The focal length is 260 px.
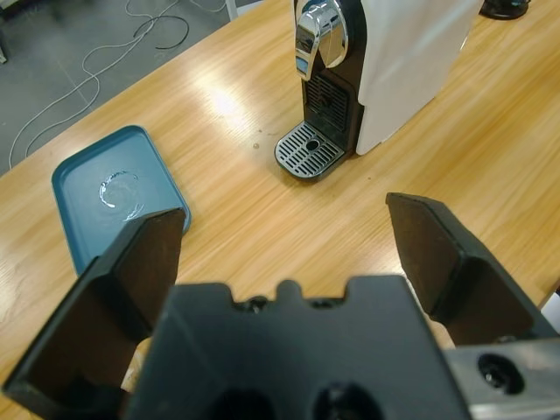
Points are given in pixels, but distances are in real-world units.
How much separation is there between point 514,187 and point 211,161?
42.5 cm

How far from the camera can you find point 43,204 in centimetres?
40.9

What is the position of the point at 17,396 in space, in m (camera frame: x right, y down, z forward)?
(-0.054, 0.034, 0.049)

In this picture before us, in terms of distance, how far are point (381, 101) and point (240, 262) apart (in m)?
0.26

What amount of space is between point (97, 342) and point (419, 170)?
1.285ft

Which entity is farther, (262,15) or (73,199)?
(262,15)

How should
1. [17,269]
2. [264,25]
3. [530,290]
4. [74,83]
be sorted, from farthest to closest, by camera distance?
[74,83] → [264,25] → [17,269] → [530,290]

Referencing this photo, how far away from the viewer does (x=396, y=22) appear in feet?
0.71

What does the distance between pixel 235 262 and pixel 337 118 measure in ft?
0.73

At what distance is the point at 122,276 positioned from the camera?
75mm

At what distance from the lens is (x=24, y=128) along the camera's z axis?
1.61 meters

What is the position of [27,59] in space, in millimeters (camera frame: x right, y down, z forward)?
(-1998, -1298, 1901)

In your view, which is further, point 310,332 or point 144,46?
point 144,46

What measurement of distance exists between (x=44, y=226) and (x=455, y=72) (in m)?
0.70

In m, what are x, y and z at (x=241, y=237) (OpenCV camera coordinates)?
(-0.061, 0.015, 0.353)

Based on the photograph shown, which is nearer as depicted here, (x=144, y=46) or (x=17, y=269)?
(x=17, y=269)

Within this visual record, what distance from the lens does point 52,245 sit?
379 mm

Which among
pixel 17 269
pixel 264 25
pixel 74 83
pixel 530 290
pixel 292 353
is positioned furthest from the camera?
pixel 74 83

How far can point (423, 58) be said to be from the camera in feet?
0.94

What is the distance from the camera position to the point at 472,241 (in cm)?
7.6

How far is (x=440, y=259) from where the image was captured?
0.08 m

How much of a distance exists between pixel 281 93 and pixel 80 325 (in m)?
0.46

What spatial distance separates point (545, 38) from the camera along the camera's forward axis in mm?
428
